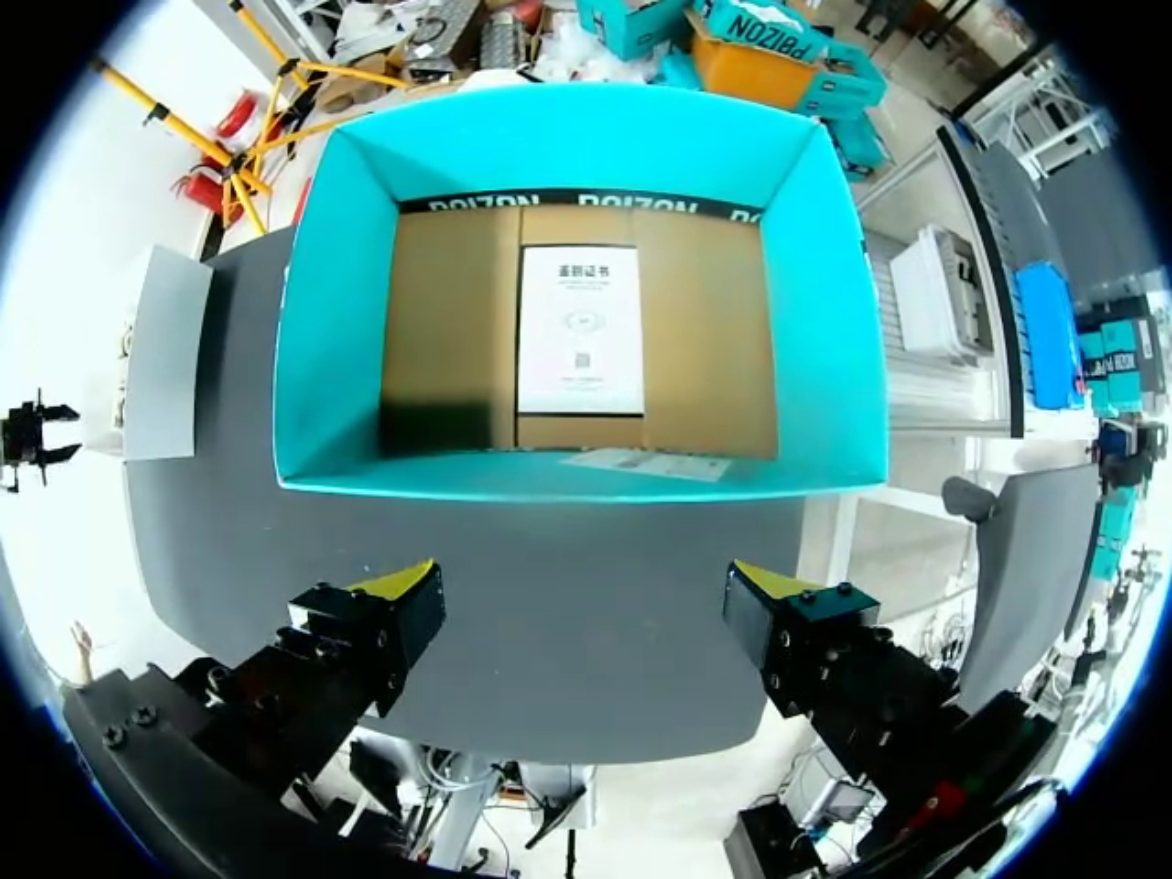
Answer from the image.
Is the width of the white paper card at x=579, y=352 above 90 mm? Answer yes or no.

yes

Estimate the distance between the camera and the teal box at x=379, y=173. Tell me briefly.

260 mm, roughly.

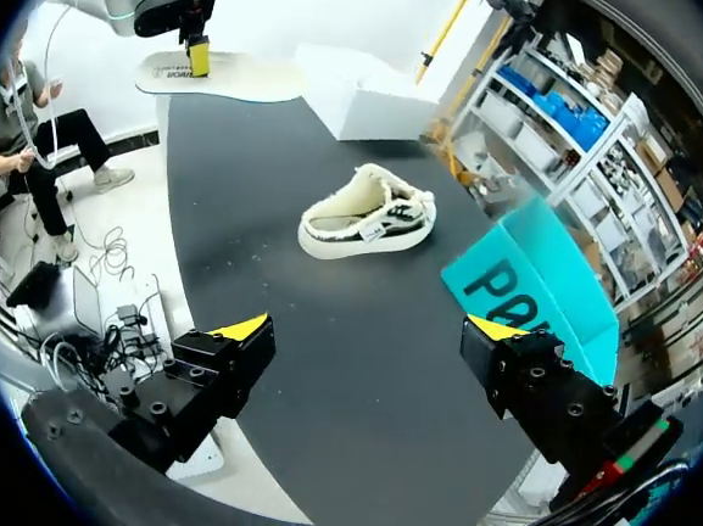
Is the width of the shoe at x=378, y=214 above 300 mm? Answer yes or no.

no

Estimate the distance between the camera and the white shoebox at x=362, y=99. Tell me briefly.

514 mm, roughly.

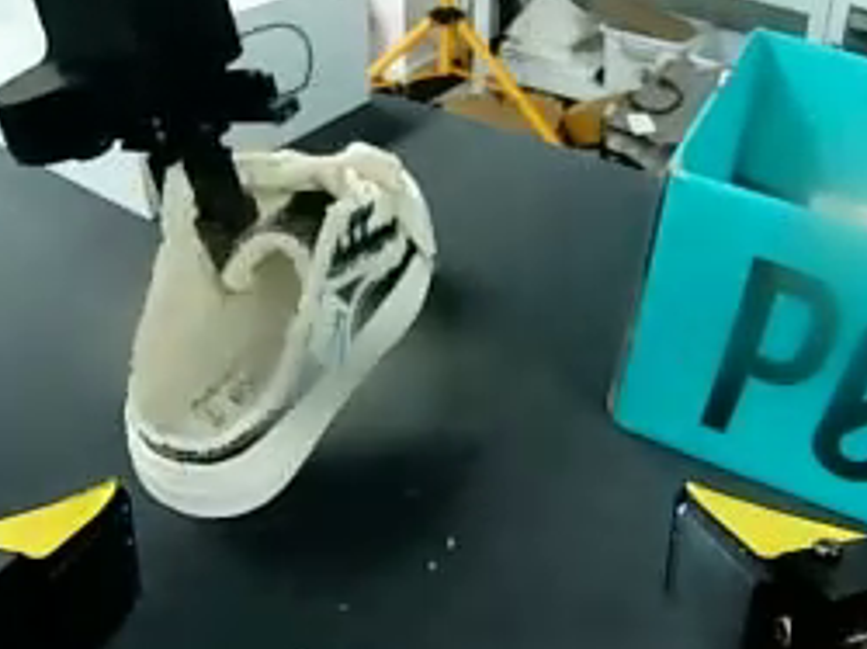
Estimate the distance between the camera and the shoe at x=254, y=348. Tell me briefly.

352 mm, roughly.

